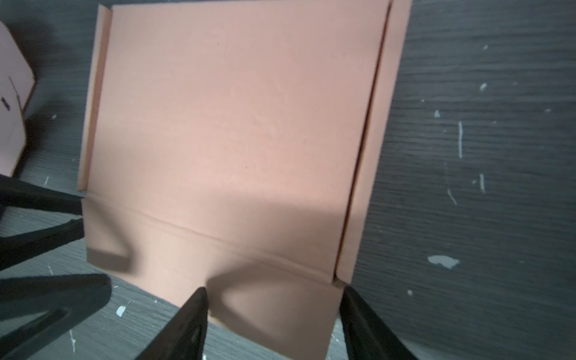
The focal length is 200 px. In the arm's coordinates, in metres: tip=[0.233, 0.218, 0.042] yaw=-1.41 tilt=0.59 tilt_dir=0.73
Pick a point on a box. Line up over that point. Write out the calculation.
Box: pixel (241, 95)
Where the gripper would land: (272, 297)
Gap right in the image ~ -0.009 m
Gap up in the image ~ 0.086 m
Image right, in the arm's axes = (cos(yaw), sin(yaw)) = (cos(-1.41), sin(-1.41)) = (0.160, -0.987)
Image up, in the arm's axes = (-sin(yaw), cos(yaw)) = (0.987, 0.160)
Move = gap right * image right + gap up * image up = -0.009 * (0.160, -0.987) + 0.086 * (0.987, 0.160) = (0.083, 0.023) m
Target = tip + move = (0.233, 0.218) + (0.083, 0.023) = (0.316, 0.241) m
Length of the move = sqrt(0.083**2 + 0.023**2) = 0.086 m
Lined up before the move (within 0.02 m)? 0.086 >= 0.02, so no
